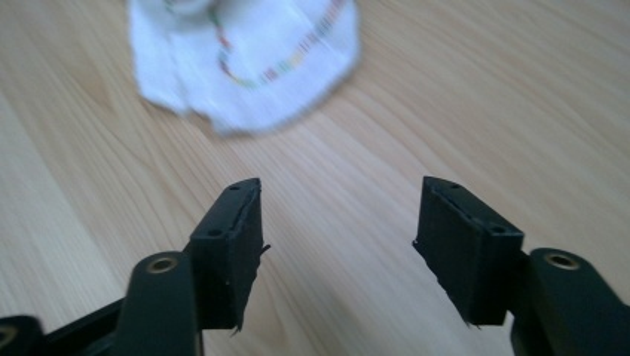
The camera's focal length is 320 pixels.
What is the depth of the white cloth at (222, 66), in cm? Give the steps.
Physical size ≈ 13.6 cm
Endpoints: (135, 66), (352, 66)
Size in pixels = 352 - 135 = 217 px
Distance from the camera = focal length · physical size / size in pixels = 320 · 13.6 / 217 = 20.1 cm
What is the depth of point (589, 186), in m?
0.18
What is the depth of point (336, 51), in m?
0.22
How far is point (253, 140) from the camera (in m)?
0.18
